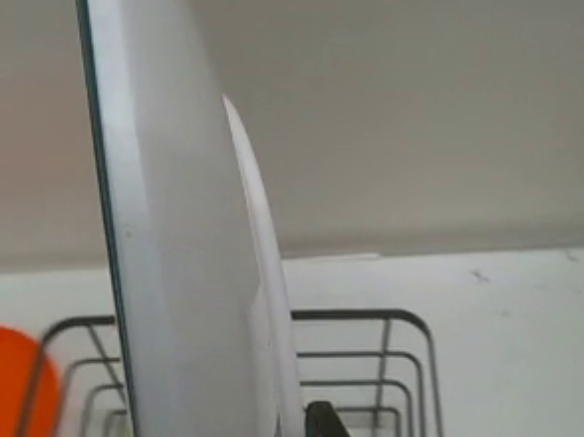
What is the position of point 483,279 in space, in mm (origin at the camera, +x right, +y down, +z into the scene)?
(157, 50, 638)

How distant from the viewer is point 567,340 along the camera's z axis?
1.943 ft

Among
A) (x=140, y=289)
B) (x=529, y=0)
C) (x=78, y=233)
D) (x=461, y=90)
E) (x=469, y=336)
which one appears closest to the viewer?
(x=140, y=289)

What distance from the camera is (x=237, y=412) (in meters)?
0.09

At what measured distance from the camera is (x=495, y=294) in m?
0.63

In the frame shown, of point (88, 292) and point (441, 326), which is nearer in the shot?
point (441, 326)

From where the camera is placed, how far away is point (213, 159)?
104 millimetres

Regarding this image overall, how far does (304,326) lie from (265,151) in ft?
0.46

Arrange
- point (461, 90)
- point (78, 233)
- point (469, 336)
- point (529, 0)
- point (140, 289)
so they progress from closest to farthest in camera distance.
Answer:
point (140, 289), point (529, 0), point (461, 90), point (469, 336), point (78, 233)

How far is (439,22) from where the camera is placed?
1.662 ft

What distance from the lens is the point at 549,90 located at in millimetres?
546

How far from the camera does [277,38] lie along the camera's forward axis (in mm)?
515

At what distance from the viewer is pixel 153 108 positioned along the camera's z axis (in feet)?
0.28

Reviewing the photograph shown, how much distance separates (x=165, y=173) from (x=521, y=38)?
471 mm

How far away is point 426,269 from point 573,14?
232 millimetres

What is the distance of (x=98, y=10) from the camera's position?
0.08m

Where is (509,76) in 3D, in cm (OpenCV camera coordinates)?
(14.5, -9.3, 53.7)

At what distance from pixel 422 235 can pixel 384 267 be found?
41 mm

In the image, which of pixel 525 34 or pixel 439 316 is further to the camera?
pixel 439 316

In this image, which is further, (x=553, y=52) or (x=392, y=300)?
(x=392, y=300)

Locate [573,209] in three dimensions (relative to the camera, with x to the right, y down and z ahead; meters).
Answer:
(0.227, -0.006, 0.636)

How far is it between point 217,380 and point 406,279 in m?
0.57

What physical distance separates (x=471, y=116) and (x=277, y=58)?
144mm
